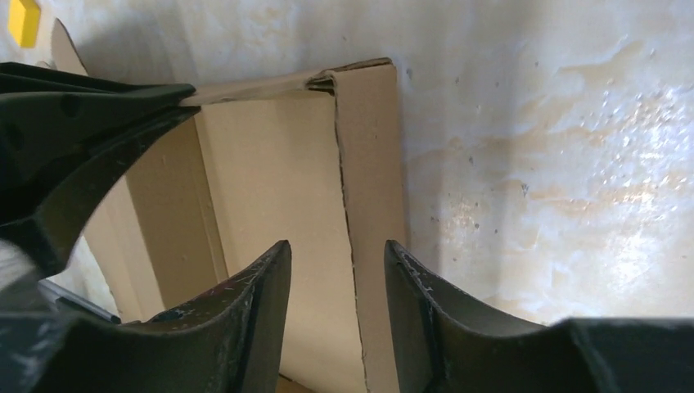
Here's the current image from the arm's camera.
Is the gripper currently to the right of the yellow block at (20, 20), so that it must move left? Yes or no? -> yes
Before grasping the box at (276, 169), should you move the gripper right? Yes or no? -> no
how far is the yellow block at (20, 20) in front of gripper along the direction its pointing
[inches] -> 11.1 inches
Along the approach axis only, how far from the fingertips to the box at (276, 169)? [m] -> 0.100 meters
